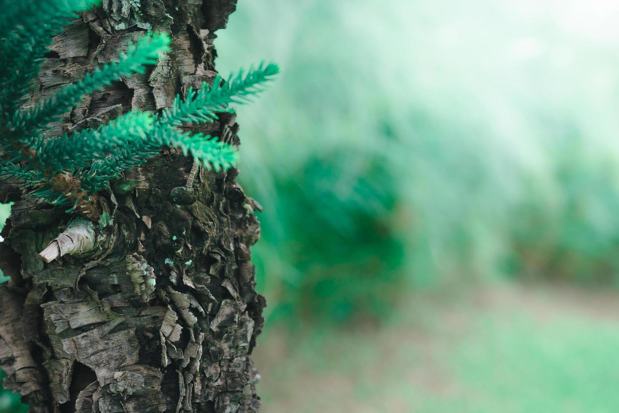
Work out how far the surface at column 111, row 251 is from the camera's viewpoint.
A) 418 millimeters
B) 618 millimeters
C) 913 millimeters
A) 418 millimeters

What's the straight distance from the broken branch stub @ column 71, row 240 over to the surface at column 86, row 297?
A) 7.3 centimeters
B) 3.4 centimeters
A) 7.3 centimeters

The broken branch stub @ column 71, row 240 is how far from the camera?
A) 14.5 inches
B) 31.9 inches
A) 14.5 inches

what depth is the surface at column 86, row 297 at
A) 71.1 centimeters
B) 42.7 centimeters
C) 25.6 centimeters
B) 42.7 centimeters

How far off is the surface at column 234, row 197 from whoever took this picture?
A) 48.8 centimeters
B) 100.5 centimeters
A) 48.8 centimeters

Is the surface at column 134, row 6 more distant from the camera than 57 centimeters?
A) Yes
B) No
B) No

